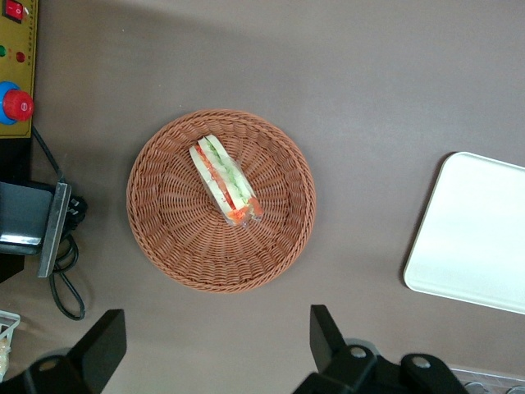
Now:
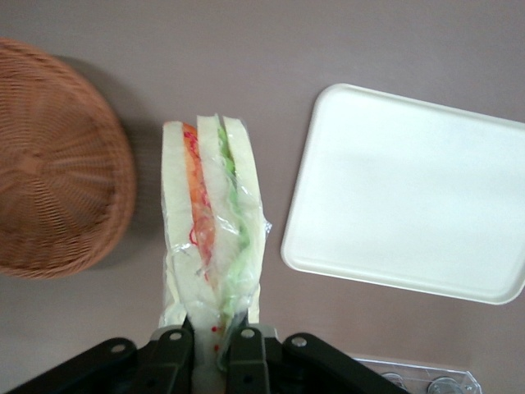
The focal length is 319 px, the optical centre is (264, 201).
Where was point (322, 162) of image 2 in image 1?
[441, 207]
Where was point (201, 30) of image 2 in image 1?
[366, 108]
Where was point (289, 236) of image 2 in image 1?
[409, 263]
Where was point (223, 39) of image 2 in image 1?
[381, 115]
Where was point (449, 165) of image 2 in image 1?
out of view
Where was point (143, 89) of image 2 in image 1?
[317, 147]
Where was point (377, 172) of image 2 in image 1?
[480, 216]
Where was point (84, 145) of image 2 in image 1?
[269, 186]
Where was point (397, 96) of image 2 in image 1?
[500, 161]
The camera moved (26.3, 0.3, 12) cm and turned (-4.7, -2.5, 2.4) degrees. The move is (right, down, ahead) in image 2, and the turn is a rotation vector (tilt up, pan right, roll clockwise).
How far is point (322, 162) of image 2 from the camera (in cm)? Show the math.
Match in image 1: (441, 207)
Lens distortion: small
Corrected for the turn = (441, 207) rotated by (4.7, 2.5, -2.4) degrees = (460, 173)
Shift in x = 460 − 322 = 138 px
Pixels from centre = 460 − 264 = 196 px
Depth = (focal length × move right − pixels from centre × move ahead) / shift = (319 × 26.3 − 196 × 12) / 138 = (8389.7 − 2352) / 138 = 6037.7 / 138 = 43.8 cm
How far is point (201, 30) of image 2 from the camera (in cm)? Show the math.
Match in image 1: (366, 108)
Lens distortion: small
Corrected for the turn = (366, 108) rotated by (4.7, 2.5, -2.4) degrees = (380, 72)
Shift in x = 380 − 201 = 179 px
Pixels from centre = 380 − 264 = 116 px
Depth = (focal length × move right − pixels from centre × move ahead) / shift = (319 × 26.3 − 116 × 12) / 179 = (8389.7 − 1392) / 179 = 6997.7 / 179 = 39.1 cm
